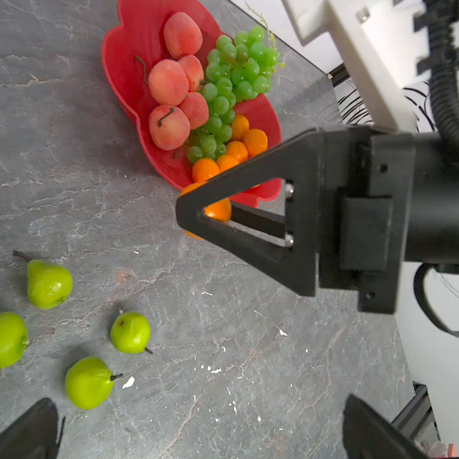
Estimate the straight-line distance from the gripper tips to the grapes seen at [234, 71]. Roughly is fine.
37 centimeters.
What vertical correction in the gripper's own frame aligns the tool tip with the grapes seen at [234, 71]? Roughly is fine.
Up by 9 centimeters.
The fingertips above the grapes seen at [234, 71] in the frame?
No.
